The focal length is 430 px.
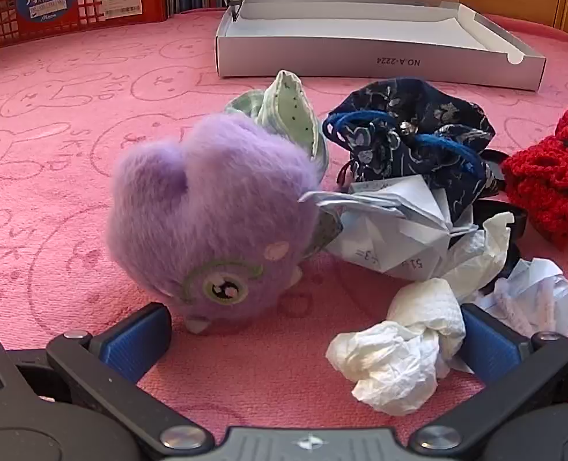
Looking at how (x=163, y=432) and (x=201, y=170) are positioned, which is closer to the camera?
(x=163, y=432)

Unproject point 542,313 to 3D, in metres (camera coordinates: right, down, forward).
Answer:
(0.096, 0.032, 0.139)

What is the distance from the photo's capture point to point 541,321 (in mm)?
139

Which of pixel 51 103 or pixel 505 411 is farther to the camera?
pixel 51 103

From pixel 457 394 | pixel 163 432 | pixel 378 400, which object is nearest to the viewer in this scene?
pixel 163 432

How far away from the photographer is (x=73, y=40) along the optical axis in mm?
491

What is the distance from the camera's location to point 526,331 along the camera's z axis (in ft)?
0.455

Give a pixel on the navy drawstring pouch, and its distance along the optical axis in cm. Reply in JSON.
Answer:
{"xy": [406, 134], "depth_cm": 14.0}

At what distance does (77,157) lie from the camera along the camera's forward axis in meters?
0.249

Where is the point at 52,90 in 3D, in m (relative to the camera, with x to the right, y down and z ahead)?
(-0.215, -0.125, 0.343)

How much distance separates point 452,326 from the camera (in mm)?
119

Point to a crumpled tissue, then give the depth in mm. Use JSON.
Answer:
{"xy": [400, 354], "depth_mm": 114}

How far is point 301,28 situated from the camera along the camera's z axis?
0.461 meters

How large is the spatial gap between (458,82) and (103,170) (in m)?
0.291

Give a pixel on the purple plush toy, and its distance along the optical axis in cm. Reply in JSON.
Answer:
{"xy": [209, 215], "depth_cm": 13.2}

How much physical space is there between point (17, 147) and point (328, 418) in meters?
0.272

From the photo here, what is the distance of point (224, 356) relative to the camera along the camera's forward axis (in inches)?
5.85

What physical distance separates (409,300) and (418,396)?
0.106 feet

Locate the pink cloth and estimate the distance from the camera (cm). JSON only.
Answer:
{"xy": [24, 169], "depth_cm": 24.2}

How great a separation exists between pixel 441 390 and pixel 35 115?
0.343 meters

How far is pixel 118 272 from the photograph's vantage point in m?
0.177

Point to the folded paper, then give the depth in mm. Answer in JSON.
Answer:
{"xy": [388, 227], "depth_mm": 135}
